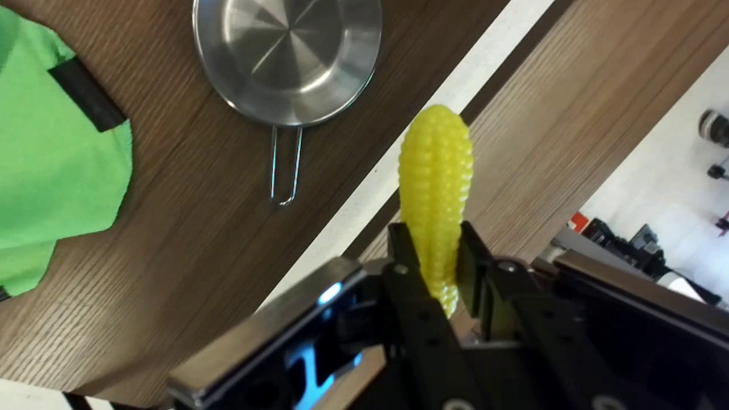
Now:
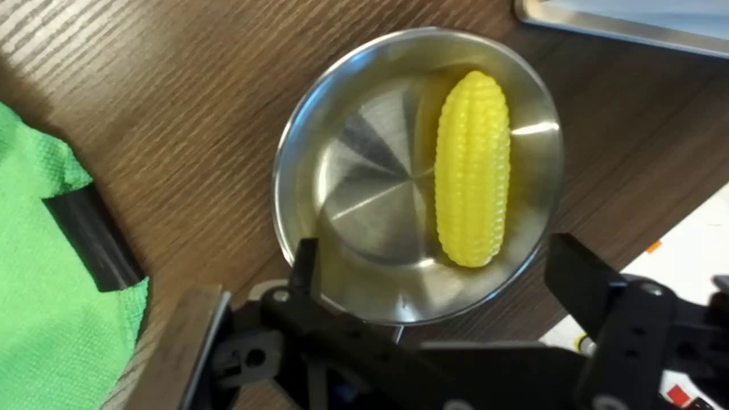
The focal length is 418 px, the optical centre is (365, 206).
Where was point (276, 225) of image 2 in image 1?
[206, 73]
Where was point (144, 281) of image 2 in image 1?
[127, 121]
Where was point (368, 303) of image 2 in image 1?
[276, 117]
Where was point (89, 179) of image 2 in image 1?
[74, 52]
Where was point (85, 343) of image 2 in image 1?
[99, 166]
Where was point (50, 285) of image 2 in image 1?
[66, 130]
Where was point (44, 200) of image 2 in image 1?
[49, 71]
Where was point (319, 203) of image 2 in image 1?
[229, 54]
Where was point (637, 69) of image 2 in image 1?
out of view
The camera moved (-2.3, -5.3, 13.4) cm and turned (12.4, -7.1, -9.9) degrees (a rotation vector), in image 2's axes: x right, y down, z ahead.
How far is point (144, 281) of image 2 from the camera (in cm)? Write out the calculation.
Same point in image 1: (127, 121)
Lens distortion: small
Corrected for the turn = (127, 121) rotated by (-12.4, 7.1, 9.9) degrees = (206, 183)
Shift in y = 183 - 281 = -98 px
Pixels from centre = 183 - 206 = -23 px
Depth = (focal length × move down - pixels from centre × move ahead) / shift = (418 × (-5.3) - (-23) × 13.4) / (-98) = (-2215.4 - (-308.2)) / (-98) = -1907.2 / (-98) = 19.5 cm
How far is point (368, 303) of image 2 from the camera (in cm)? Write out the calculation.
Same point in image 1: (276, 117)
Lens distortion: small
Corrected for the turn = (276, 117) rotated by (-12.4, 7.1, 9.9) degrees = (339, 200)
Shift in y = 200 - 303 = -103 px
Pixels from centre = 200 - 206 = -6 px
Depth = (focal length × move down - pixels from centre × move ahead) / shift = (418 × (-5.3) - (-6) × 13.4) / (-103) = (-2215.4 - (-80.4)) / (-103) = -2135 / (-103) = 20.7 cm
